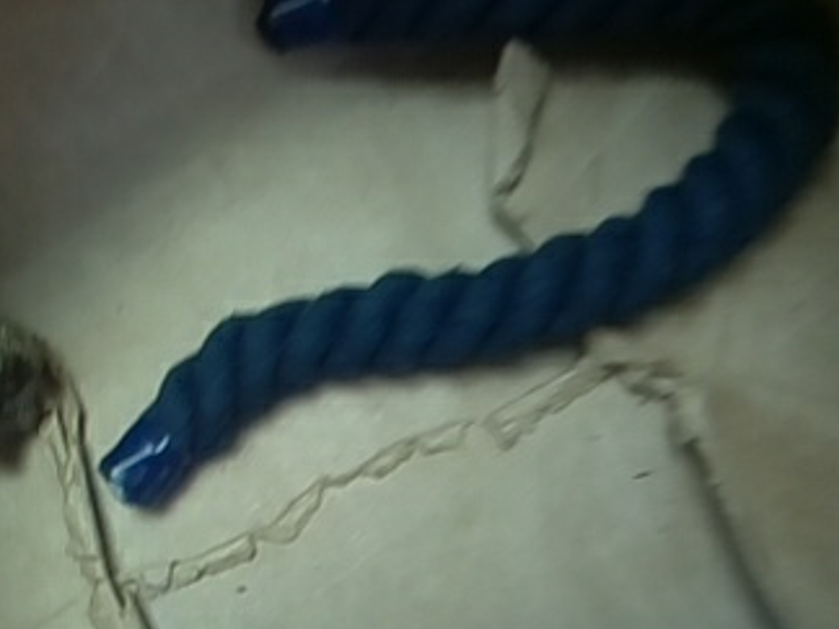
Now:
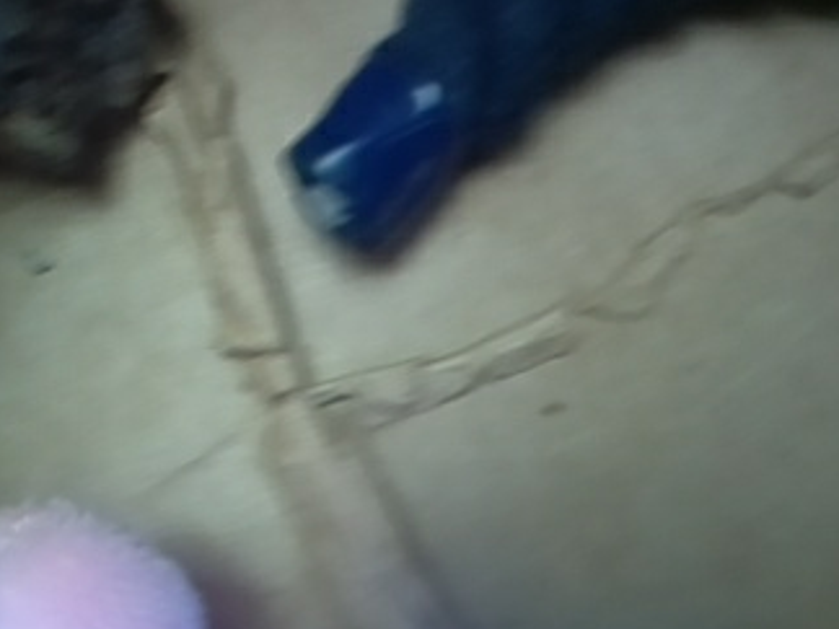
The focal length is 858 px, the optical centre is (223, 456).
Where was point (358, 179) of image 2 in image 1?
[128, 480]
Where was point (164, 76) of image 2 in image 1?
[50, 410]
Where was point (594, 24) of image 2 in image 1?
[251, 401]
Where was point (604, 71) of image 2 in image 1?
[274, 412]
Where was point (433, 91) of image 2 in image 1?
[167, 438]
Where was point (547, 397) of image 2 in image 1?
[239, 583]
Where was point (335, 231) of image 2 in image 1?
[125, 500]
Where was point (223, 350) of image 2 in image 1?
[72, 555]
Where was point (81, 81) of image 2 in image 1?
[2, 421]
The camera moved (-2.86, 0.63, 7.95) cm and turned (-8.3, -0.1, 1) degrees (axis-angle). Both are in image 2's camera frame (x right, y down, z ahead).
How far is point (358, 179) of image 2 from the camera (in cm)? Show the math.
In image 1: (128, 480)
Lens distortion: small
With the camera's turn undone = (128, 480) rotated by (8.3, 0.1, -1) degrees = (128, 357)
Disparity in x = 128 - 358 = -230 px
Pixels from centre = 128 - 223 = -95 px
Depth = (focal length · move right - pixels from centre · move ahead) / disparity = (858 · (-2.86) - (-95) · 7.95) / (-230) = (-2453.88 - (-755.25)) / (-230) = -1698.63 / (-230) = 7.4 cm
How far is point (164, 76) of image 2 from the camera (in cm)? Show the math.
In image 1: (50, 410)
Lens distortion: small
With the camera's turn undone = (50, 410) rotated by (8.3, 0.1, -1) degrees = (47, 287)
Disparity in y = 287 - 76 = 211 px
Pixels from centre = 287 - 456 = -169 px
Depth = (focal length · move down - pixels from centre · move ahead) / disparity = (858 · 0.63 - (-169) · 7.95) / 211 = (540.54 - (-1343.55)) / 211 = 1884.09 / 211 = 8.9 cm
